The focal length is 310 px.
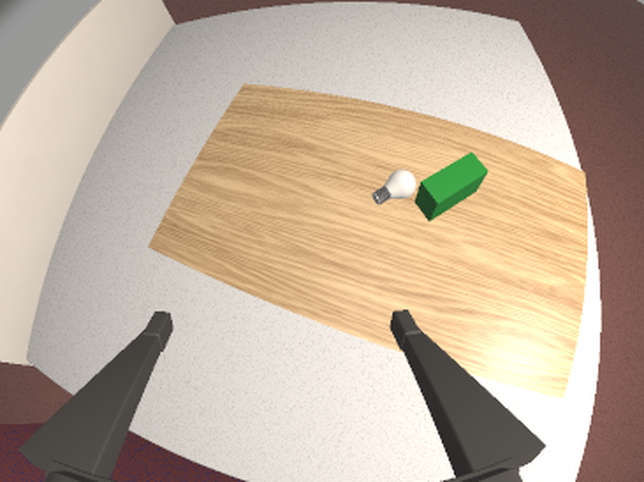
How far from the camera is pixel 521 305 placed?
0.996ft

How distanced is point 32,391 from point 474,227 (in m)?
2.156

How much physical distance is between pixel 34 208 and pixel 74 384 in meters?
0.298

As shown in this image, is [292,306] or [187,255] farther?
[187,255]

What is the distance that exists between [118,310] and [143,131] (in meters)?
0.321

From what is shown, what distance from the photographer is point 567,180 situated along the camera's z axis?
1.134 ft

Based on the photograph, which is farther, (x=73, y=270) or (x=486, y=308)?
(x=73, y=270)

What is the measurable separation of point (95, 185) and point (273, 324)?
40.9 cm

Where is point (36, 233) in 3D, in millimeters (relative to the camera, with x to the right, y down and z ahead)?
(-478, -10, 365)

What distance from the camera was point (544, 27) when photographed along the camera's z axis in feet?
5.215

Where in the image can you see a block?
(449,185)

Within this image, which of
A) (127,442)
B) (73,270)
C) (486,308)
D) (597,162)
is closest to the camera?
(486,308)

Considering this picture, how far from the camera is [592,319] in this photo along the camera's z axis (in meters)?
0.282

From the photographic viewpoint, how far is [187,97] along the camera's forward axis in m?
0.481

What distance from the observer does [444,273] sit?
32.8 cm

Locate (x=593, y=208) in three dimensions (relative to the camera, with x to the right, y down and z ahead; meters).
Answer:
(1.335, -0.141, 1.110)

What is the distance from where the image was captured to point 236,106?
1.485 ft

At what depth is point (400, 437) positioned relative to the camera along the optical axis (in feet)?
0.899

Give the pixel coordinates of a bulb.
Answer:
[396, 187]
